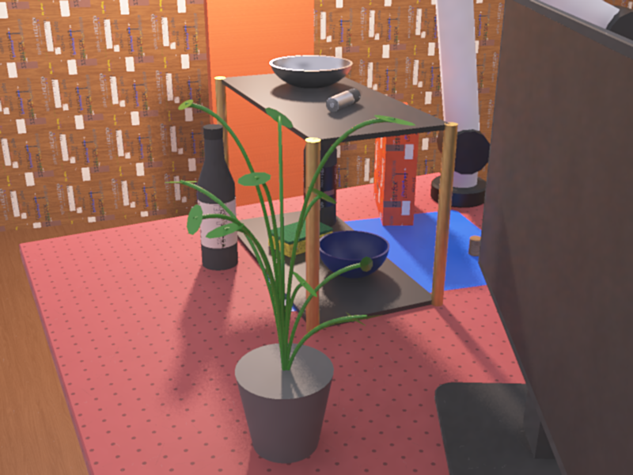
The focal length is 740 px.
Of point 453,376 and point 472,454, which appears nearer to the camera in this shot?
point 472,454

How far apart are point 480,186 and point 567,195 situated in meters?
0.83

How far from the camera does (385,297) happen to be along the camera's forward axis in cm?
109.6

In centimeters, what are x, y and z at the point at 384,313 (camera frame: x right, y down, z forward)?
(9.8, 11.0, 106.2)

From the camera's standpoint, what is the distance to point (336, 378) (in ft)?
3.00

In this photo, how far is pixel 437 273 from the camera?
1.07 m

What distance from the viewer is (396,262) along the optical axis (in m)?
1.22

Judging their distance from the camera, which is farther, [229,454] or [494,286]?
[494,286]

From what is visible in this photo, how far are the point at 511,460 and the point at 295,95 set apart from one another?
63.0cm

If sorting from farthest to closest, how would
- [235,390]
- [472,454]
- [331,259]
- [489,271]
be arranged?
1. [331,259]
2. [489,271]
3. [235,390]
4. [472,454]

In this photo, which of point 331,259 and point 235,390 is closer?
point 235,390

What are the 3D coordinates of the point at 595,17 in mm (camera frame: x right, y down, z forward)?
(491, -387, 1296)

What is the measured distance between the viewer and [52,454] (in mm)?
2000

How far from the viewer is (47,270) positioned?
119.1cm

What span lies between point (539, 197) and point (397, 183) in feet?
2.00

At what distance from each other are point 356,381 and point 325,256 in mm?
265

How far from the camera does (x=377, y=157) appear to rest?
1.44 meters

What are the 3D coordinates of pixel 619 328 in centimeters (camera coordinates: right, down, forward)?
(21.4, 6.4, 51.9)

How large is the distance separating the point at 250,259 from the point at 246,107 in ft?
5.36

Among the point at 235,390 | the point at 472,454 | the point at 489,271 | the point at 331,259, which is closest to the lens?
the point at 472,454

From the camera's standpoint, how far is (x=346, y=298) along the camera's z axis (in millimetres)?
1090

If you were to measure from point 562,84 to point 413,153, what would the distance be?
0.65 meters

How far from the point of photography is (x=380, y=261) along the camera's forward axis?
3.699 ft
